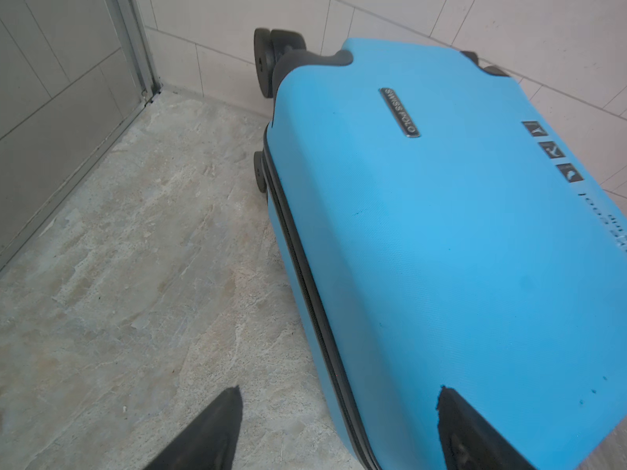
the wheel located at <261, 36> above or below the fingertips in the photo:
above
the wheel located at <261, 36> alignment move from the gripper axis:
left by 7 cm; up by 14 cm
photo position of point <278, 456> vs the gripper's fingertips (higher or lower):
lower
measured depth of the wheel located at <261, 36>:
25 cm
